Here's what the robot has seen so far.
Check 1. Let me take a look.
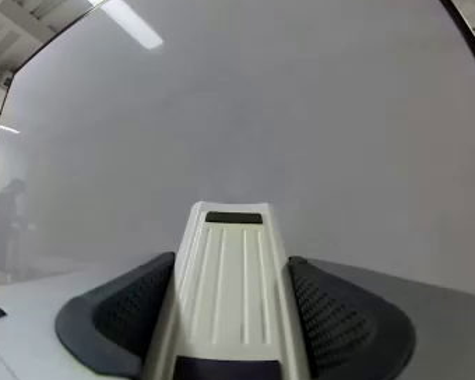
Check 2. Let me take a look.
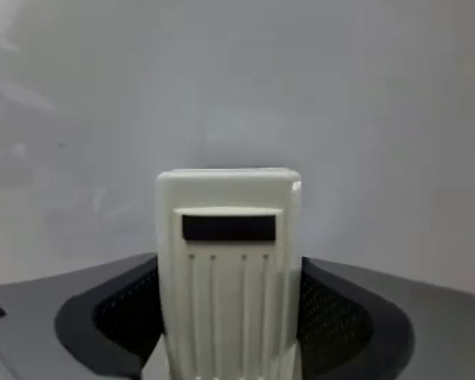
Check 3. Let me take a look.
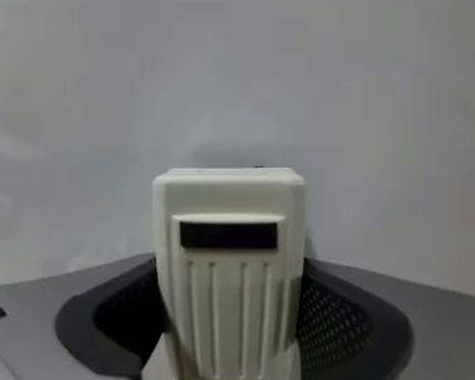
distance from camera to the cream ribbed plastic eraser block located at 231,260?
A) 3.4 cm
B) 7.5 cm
B) 7.5 cm
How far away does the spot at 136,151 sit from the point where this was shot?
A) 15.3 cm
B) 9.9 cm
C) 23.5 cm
B) 9.9 cm
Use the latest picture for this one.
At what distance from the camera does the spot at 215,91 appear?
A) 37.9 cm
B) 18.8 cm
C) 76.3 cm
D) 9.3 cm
D) 9.3 cm
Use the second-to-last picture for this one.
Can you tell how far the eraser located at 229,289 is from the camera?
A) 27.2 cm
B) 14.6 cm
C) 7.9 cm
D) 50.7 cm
C) 7.9 cm
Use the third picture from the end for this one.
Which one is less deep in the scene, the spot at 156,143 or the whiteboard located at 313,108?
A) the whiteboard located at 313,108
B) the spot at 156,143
A) the whiteboard located at 313,108
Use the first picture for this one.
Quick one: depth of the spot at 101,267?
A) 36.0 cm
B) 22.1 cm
B) 22.1 cm
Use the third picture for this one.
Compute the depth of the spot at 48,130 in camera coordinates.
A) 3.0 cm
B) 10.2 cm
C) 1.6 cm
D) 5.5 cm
B) 10.2 cm
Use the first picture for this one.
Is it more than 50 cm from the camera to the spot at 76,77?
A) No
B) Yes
A) No
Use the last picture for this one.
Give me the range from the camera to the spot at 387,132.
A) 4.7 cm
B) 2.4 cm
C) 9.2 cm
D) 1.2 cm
C) 9.2 cm
